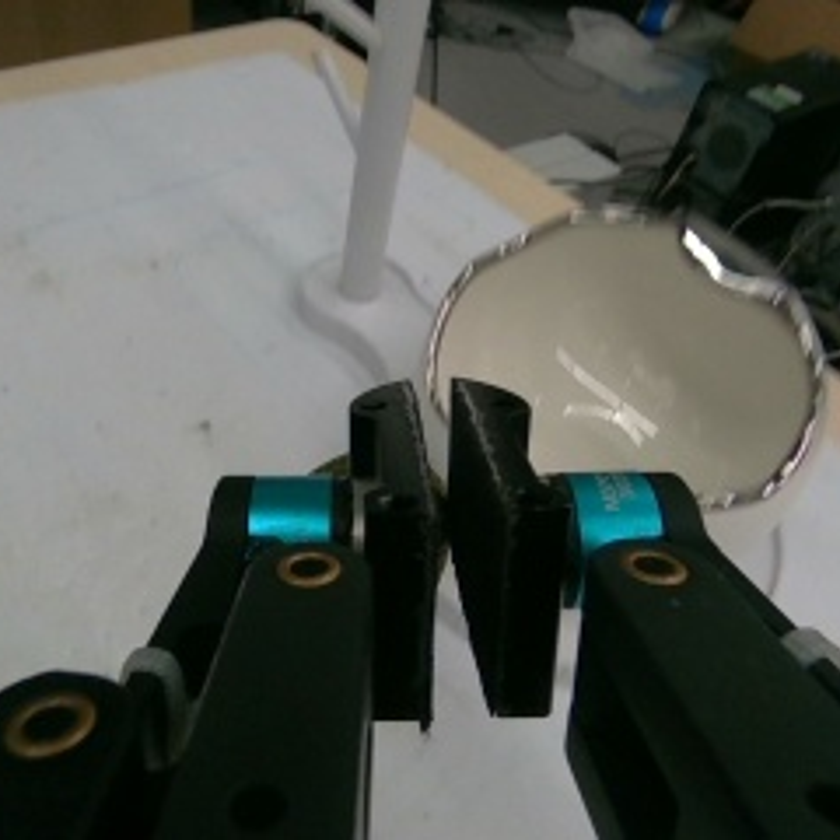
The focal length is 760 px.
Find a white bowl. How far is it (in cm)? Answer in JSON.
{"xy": [656, 348], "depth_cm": 28.7}
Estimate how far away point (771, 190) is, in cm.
148.9
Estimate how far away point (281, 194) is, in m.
0.453
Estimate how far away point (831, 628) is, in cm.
29.3
